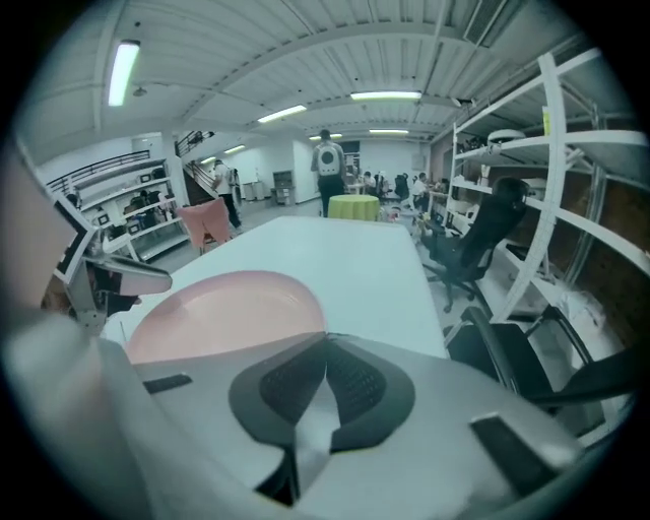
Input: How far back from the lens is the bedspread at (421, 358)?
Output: No bedspread in view, so I can't say.
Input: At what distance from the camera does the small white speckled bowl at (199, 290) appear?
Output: This photo doesn't show any small white speckled bowl.
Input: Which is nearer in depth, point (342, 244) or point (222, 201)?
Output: Point (342, 244), I think.
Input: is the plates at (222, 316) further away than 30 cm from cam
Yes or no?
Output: No
